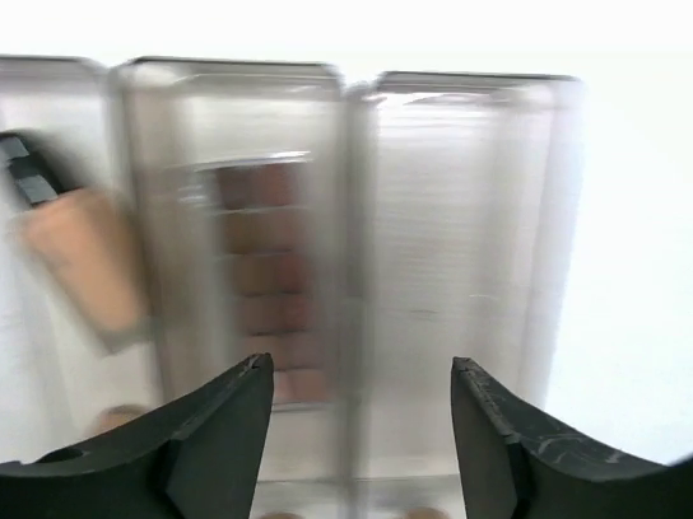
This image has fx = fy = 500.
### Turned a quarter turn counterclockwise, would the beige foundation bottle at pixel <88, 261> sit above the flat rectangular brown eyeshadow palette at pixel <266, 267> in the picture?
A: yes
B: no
B

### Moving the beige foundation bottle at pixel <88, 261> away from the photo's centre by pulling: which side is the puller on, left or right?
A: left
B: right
A

